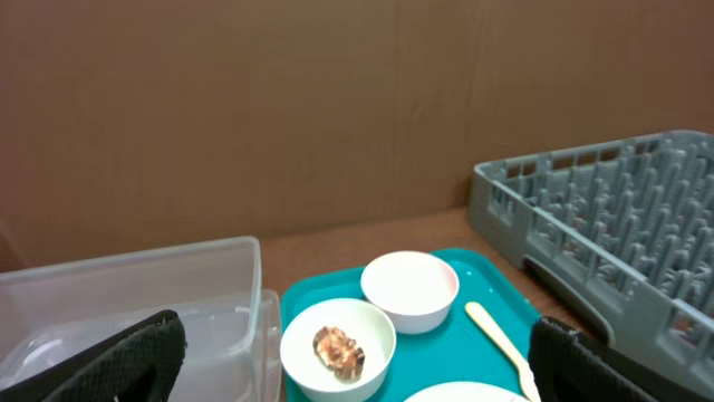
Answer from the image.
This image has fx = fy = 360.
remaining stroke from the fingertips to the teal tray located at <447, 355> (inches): 8.5
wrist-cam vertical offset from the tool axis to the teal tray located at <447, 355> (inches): down: 10.2
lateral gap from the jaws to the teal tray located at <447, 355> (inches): right: 4.0
